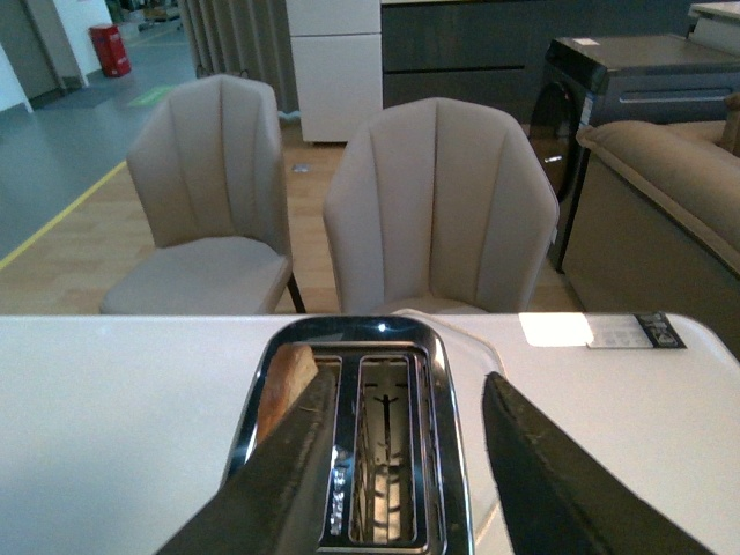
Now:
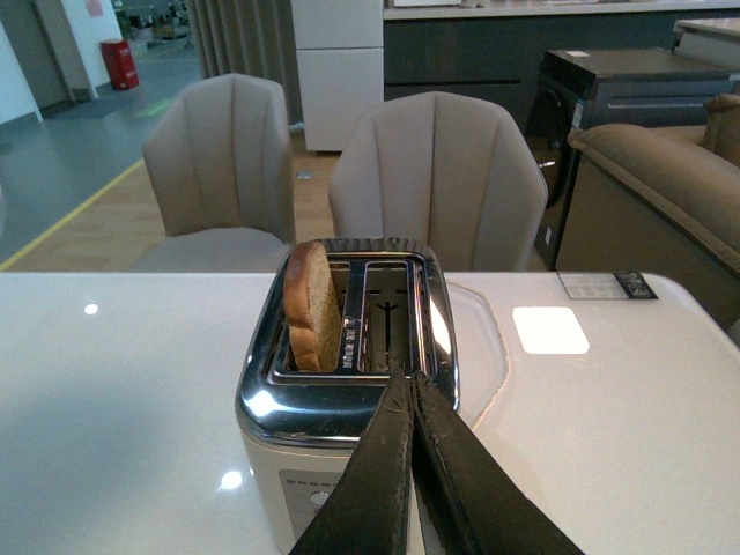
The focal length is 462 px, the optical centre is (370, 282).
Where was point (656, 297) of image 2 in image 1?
[683, 346]
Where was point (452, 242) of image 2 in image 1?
[456, 258]
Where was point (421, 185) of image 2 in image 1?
[422, 200]
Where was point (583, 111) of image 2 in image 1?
[592, 106]
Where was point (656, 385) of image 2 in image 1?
[687, 460]
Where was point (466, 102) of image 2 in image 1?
[471, 110]
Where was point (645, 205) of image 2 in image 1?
[660, 212]
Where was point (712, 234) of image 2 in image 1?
[735, 250]
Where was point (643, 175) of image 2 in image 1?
[658, 180]
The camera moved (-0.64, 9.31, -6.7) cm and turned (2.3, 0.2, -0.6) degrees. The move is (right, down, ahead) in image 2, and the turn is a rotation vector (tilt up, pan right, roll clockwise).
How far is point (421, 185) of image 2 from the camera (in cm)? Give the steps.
Same point in image 1: (422, 200)
Lens distortion: small
Without the rotation = (422, 200) rotated by (-2.3, -0.2, 0.6) degrees = (421, 220)
Parallax in y = 220 - 185 = 35 px
Pixels from centre = 220 - 282 = -62 px
Depth = (focal length * move down - pixels from centre * move ahead) / parallax = (462 * 9.31 - (-62) * (-6.7)) / 35 = (4301.22 - 415.4) / 35 = 3885.82 / 35 = 111.0 cm
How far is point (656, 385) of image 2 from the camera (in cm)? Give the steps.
Same point in image 1: (687, 460)
Lens distortion: small
Without the rotation = (687, 460) rotated by (-2.3, -0.2, 0.6) degrees = (688, 485)
Parallax in y = 485 - 385 = 100 px
Pixels from centre = 485 - 282 = 203 px
Depth = (focal length * move down - pixels from centre * move ahead) / parallax = (462 * 9.31 - 203 * (-6.7)) / 100 = (4301.22 - (-1360.1)) / 100 = 5661.32 / 100 = 56.6 cm
